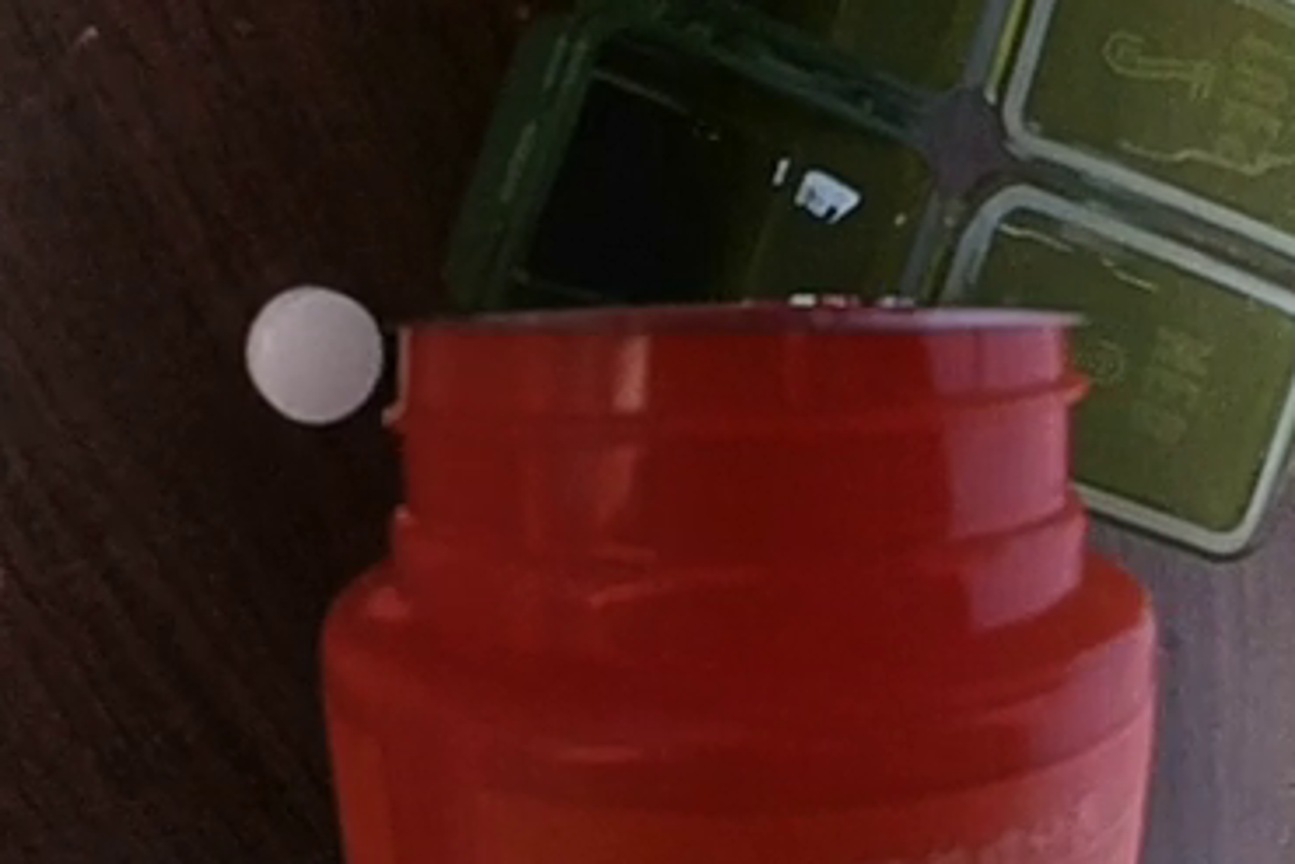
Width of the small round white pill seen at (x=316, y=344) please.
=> Roughly 0.012 metres.
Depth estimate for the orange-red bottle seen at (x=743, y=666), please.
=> Roughly 0.059 metres.
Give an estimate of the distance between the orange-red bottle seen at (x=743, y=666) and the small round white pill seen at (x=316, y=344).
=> Roughly 0.056 metres.
